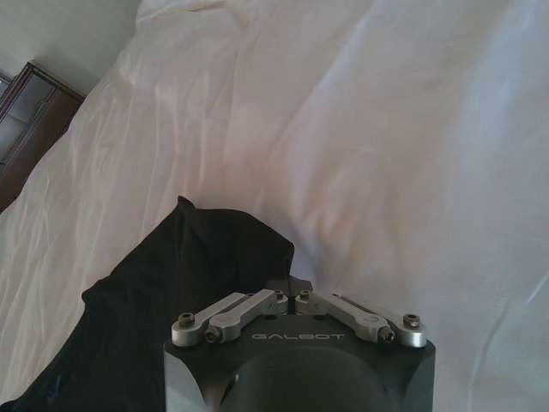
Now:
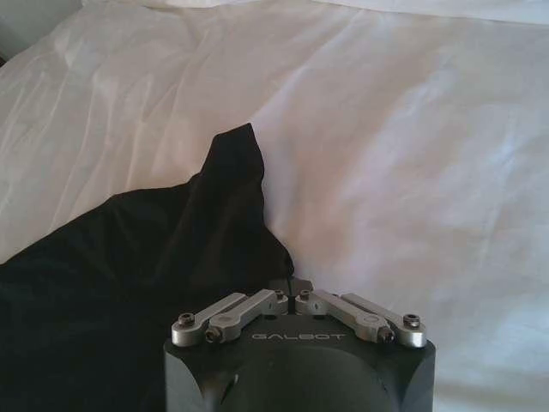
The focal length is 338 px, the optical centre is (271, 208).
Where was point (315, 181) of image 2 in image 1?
[404, 139]
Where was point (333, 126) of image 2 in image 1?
[414, 72]
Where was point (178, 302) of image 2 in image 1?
hidden
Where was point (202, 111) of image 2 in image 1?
[262, 93]
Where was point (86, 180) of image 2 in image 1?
[164, 187]
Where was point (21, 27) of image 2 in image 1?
[94, 66]
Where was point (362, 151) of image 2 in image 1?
[459, 91]
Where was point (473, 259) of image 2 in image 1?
out of view
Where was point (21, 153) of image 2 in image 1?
[107, 173]
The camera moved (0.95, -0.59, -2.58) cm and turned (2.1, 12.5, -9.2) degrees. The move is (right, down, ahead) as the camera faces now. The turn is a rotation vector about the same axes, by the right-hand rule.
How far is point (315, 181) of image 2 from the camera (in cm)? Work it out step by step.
Match in image 1: (404, 139)
Lens distortion: small
Without the rotation = (404, 139) rotated by (-2.1, -12.5, 9.2) degrees = (332, 171)
Shift in x = 332 − 315 = 17 px
Pixels from centre = 332 − 271 = 61 px
Depth = (focal length × move right − pixels from centre × move ahead) ÷ shift = (338 × 0.95 − 61 × (-2.58)) ÷ 17 = (321.1 − (-157.38)) ÷ 17 = 478.48 ÷ 17 = 28.1 cm
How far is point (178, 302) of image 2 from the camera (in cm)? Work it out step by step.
Match in image 1: hidden, so can't triangulate
Depth ≈ 26.5 cm
